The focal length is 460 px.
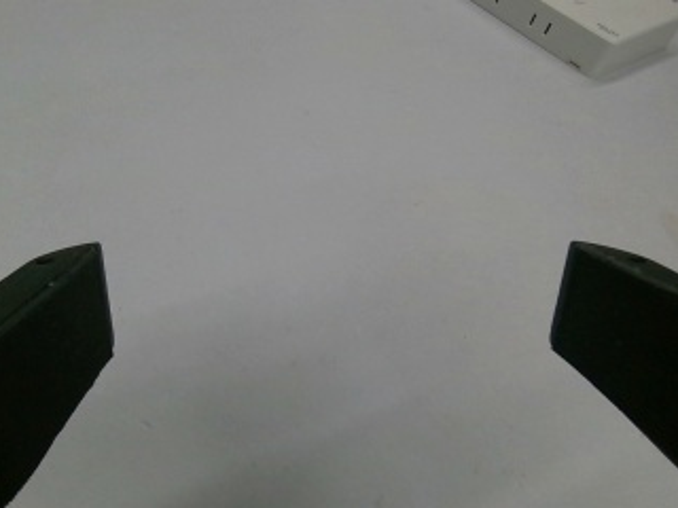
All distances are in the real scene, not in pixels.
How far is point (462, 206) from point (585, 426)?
0.103 m

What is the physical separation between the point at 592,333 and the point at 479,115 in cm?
19.6

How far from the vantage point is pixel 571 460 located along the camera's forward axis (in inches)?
6.38

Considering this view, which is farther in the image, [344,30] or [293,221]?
[344,30]

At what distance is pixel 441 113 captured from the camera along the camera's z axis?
0.848ft

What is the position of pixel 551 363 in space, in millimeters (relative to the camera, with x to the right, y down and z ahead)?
(81, 42, 182)

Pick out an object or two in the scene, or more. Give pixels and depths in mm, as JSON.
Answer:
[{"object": "strip", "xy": [594, 26], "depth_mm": 291}]

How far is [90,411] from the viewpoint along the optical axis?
0.477ft

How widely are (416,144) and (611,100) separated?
0.452 ft

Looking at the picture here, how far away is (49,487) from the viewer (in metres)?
0.131

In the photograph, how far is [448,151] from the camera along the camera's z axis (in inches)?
9.53

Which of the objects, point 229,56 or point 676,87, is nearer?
point 229,56

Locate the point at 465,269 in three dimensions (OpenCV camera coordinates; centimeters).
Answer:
(5.3, 0.7, 20.1)

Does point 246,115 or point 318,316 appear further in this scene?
point 246,115

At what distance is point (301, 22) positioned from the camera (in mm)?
291

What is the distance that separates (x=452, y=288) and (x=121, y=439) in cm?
13.5

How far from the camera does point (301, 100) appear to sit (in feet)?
0.816

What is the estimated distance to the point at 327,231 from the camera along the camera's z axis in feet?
0.663
